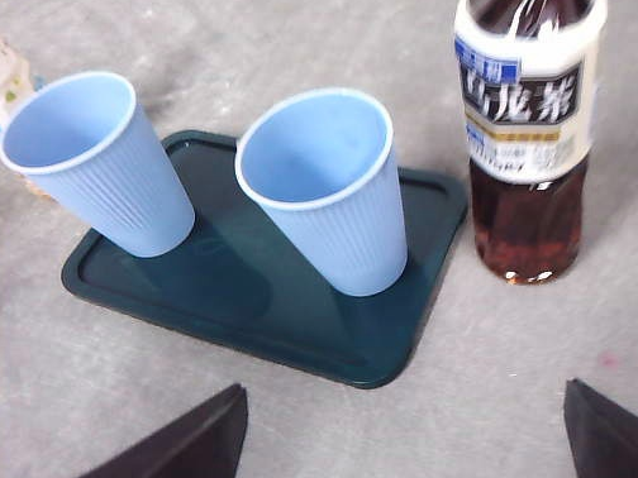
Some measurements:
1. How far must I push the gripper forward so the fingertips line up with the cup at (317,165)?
23.4 cm
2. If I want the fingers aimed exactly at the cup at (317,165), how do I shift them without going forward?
left 5.3 cm / up 0.4 cm
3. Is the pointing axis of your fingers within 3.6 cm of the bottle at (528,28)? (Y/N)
N
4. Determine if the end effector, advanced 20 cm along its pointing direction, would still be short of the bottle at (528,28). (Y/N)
N
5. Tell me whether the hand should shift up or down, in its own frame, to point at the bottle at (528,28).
up
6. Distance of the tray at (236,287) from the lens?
38.3 cm
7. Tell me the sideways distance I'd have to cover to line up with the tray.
left 11.4 cm
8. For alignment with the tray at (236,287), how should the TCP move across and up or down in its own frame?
left 11.4 cm / down 8.1 cm
